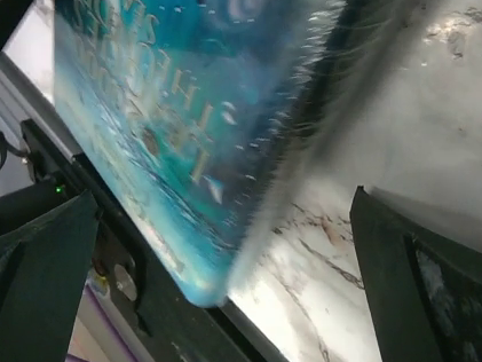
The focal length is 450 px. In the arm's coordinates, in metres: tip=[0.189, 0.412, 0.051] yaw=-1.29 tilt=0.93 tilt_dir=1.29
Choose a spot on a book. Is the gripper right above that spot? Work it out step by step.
Book: pixel (208, 6)
Spot straight below the gripper: (245, 194)
Offset right in the picture ≈ -0.011 m
Offset up in the picture ≈ 0.062 m
Picture right, in the arm's axes = (cos(yaw), sin(yaw)) = (cos(-1.29), sin(-1.29)) = (0.277, -0.961)
Picture up, in the arm's axes = (-sin(yaw), cos(yaw)) = (0.961, 0.277)
Move = offset right × picture right + offset up × picture up = -0.011 × (0.277, -0.961) + 0.062 × (0.961, 0.277) = (0.057, 0.028) m
Target = tip + move = (0.189, 0.412) + (0.057, 0.028) = (0.246, 0.440) m
Distance to move = √(0.057² + 0.028²) = 0.064 m
Lined up (within 0.02 m)? 0.064 ≥ 0.02, so no
